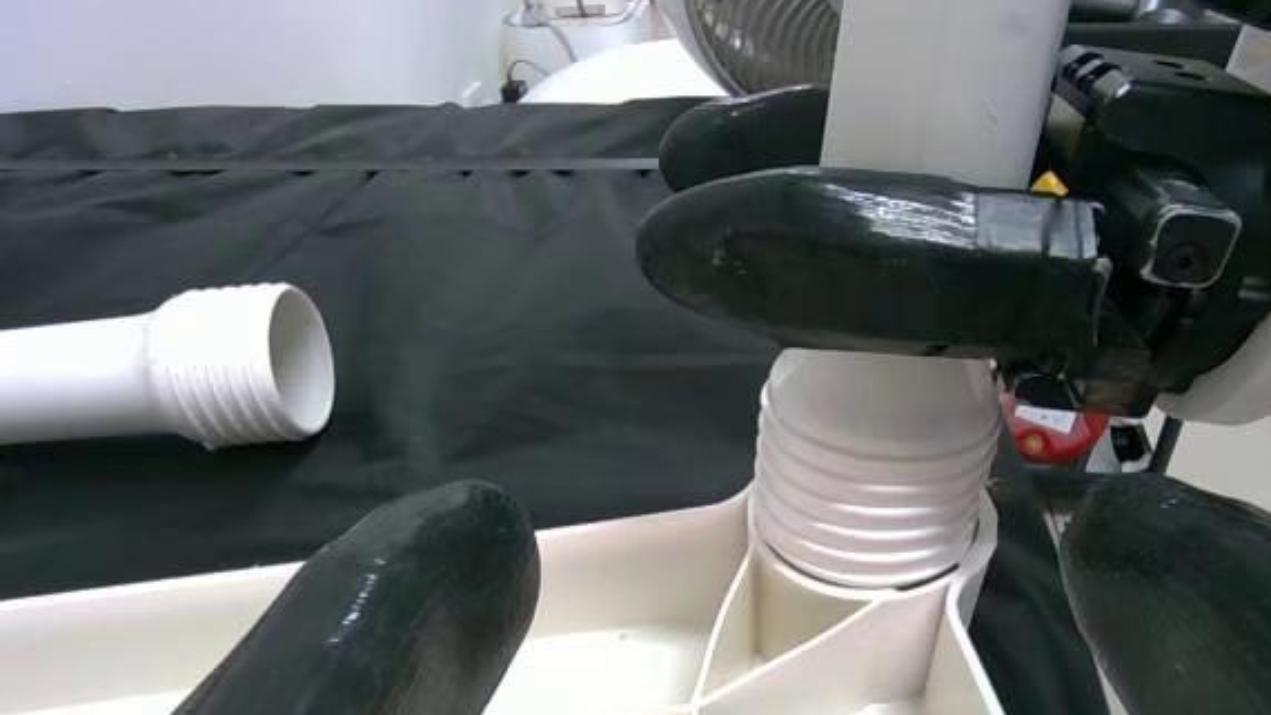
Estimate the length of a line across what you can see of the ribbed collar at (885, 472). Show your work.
Physical size ≈ 4.9 cm
Opposite edges: (756, 462), (989, 480)
Apparent size = √((989 − 756)² + (480 − 462)²) = 234 px
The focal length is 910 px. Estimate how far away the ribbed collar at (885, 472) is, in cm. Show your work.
Depth = focal length × physical size / apparent size = 910 × 4.9 / 234 = 19.1 cm
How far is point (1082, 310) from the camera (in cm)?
13.0
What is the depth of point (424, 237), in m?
0.45
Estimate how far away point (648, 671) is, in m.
0.21
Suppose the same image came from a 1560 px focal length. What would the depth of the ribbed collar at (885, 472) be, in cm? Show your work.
Depth = focal length × physical size / apparent size = 1560 × 4.9 / 234 = 32.7 cm
